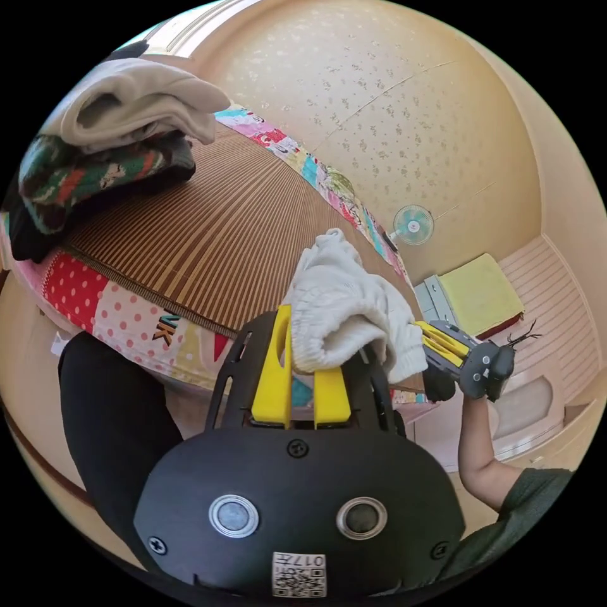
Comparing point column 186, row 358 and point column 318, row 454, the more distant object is point column 186, row 358.
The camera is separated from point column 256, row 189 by 573 millimeters.
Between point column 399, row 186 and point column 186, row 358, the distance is 2666 millimeters.
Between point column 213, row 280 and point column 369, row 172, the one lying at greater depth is point column 369, row 172.
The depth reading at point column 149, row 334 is 218 millimeters.
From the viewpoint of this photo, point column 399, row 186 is 1783 millimeters away.
